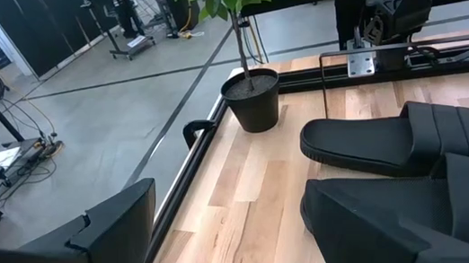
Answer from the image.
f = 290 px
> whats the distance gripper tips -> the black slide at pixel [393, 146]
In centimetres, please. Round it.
35 centimetres in a straight line.
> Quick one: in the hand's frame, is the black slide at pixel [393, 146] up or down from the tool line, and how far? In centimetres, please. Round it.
Go 8 centimetres down.
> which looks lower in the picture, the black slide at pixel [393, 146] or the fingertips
The fingertips are lower in the picture.
